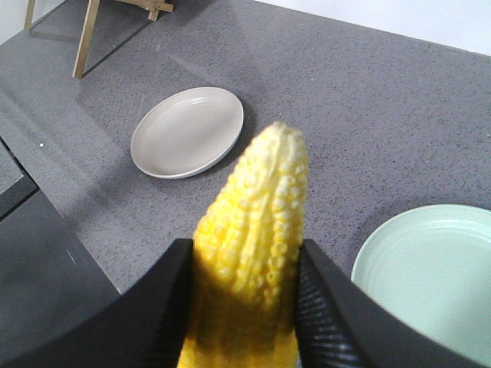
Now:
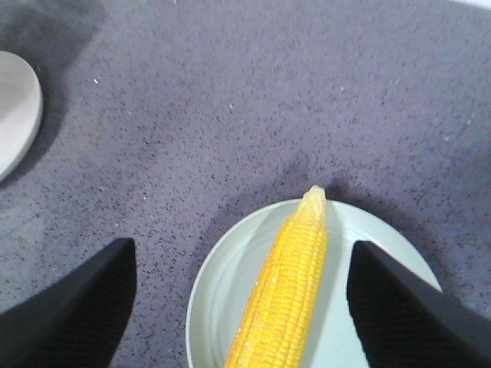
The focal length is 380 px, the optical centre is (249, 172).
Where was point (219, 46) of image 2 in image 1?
[380, 97]
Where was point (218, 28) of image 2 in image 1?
[380, 85]
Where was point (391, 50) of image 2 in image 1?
out of view
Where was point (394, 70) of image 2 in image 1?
out of view
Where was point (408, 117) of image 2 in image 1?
out of view
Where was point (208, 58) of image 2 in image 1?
[370, 105]
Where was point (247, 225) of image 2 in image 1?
[401, 221]
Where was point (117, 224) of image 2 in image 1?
hidden
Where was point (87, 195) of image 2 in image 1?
hidden
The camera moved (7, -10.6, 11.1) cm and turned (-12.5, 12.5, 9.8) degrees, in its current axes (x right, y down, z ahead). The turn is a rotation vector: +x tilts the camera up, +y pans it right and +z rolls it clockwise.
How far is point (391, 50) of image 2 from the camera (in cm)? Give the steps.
Same point in image 1: out of view, so can't triangulate
Depth ~ 38.0 cm
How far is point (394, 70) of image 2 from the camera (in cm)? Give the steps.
Same point in image 1: out of view, so can't triangulate
Depth ~ 37.1 cm
